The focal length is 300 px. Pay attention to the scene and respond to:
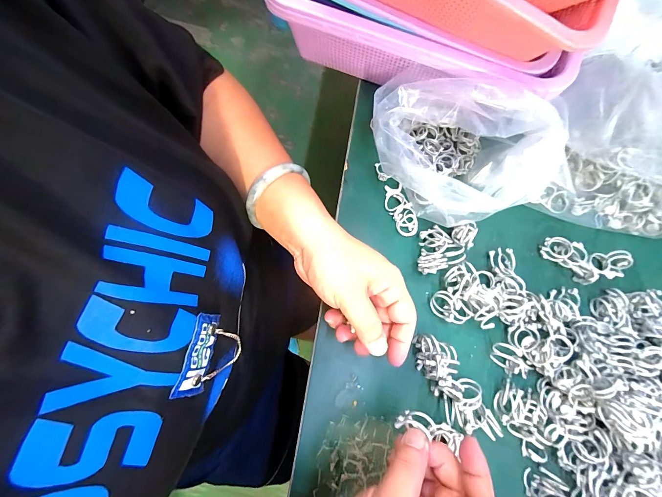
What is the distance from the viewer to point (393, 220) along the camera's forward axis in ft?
1.042

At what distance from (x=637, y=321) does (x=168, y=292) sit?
0.424 m

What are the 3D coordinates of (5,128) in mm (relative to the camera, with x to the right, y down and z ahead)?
(-130, -48, 119)

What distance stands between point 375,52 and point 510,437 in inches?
15.23

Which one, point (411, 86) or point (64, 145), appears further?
point (411, 86)

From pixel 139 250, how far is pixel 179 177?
53 millimetres

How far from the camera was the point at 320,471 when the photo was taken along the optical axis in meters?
0.260

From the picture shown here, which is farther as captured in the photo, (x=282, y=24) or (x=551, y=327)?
(x=282, y=24)

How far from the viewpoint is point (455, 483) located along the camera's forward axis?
20.1 centimetres

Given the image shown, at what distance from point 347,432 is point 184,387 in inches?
6.16

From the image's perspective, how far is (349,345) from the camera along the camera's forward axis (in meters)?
0.288

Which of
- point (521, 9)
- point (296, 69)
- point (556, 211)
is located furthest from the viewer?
point (296, 69)

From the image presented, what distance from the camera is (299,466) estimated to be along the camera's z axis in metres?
0.263

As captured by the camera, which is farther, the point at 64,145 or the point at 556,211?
the point at 556,211

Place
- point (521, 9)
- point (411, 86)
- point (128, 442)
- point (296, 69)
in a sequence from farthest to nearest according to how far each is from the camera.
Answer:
point (296, 69) → point (411, 86) → point (521, 9) → point (128, 442)

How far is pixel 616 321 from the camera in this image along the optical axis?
0.296 m

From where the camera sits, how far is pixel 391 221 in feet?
1.044

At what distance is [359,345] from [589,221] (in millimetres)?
299

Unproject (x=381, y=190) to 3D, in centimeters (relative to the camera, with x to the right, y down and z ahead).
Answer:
(5.5, -6.4, 32.7)

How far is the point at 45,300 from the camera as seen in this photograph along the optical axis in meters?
0.137

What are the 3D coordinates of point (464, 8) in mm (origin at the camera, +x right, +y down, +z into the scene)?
(109, -196, 243)

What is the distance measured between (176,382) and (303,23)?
0.312 meters

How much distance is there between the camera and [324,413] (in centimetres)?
27.4
